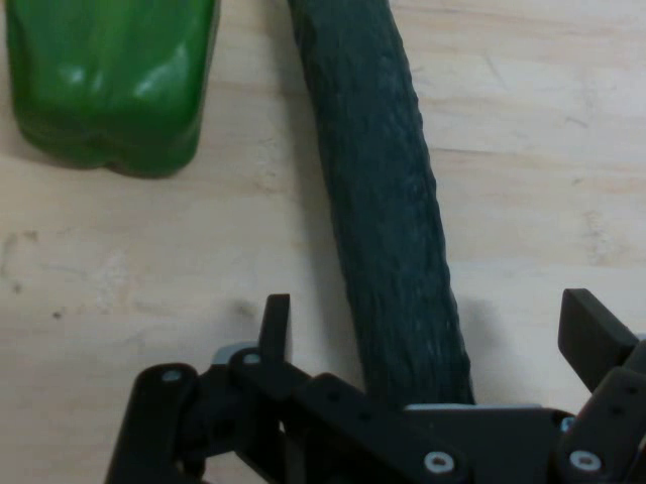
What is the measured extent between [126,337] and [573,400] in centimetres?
14.2

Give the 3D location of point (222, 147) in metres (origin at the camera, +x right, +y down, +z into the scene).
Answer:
(-0.036, -0.033, 0.215)

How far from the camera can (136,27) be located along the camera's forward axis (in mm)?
179

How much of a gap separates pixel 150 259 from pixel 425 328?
89 mm

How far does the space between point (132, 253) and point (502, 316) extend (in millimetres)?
123

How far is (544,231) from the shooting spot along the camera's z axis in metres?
0.221

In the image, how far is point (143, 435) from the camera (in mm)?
109

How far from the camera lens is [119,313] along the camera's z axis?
0.616ft

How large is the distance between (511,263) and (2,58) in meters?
0.189

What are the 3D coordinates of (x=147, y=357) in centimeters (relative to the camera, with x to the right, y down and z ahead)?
(-5.3, 3.5, 18.4)

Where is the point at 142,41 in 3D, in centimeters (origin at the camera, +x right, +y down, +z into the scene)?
(-5.2, -5.8, 17.8)

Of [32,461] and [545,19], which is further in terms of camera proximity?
[545,19]

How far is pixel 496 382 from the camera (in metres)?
0.196

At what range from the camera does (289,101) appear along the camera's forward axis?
0.227 meters

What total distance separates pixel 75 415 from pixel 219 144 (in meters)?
0.099

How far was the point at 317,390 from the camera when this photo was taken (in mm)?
115

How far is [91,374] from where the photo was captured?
0.589 feet

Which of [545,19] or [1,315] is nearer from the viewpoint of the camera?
[1,315]

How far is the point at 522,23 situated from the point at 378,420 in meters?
0.208

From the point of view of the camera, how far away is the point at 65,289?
18.8 centimetres

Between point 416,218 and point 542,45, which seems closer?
point 416,218
